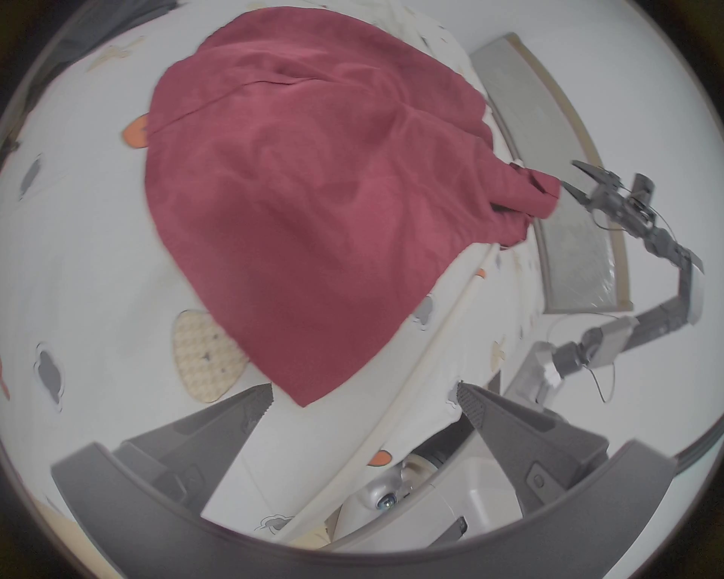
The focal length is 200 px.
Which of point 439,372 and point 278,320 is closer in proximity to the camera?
point 278,320

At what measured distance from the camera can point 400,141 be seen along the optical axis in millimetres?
179

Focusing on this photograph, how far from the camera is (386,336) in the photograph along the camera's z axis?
17.0 cm

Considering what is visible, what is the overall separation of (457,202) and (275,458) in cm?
33.8

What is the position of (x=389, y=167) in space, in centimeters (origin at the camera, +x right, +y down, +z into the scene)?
(3.0, -13.3, 19.0)

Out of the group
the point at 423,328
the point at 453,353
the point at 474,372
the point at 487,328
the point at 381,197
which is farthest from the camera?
the point at 487,328

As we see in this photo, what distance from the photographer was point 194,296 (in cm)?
9.9

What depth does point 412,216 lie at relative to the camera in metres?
0.196

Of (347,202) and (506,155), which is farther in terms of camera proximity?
(506,155)

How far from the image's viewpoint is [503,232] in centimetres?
28.9

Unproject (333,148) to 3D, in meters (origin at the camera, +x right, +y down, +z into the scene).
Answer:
(-0.024, -0.118, 0.140)

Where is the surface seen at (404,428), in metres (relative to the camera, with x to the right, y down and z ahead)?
(0.047, 0.150, 0.183)

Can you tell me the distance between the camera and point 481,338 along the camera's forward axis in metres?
0.284

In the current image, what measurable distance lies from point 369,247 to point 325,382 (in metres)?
0.112

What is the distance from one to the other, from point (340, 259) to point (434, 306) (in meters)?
0.131

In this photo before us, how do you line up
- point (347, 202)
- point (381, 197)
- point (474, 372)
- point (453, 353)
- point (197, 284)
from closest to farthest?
point (197, 284) → point (347, 202) → point (381, 197) → point (453, 353) → point (474, 372)

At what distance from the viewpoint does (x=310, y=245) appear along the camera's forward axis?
0.131 metres

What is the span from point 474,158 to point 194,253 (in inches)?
12.32

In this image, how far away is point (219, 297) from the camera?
0.101 metres

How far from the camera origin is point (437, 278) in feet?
0.712

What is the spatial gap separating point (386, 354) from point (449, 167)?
0.747ft

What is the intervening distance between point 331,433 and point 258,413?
0.300 ft

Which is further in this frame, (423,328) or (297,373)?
(423,328)
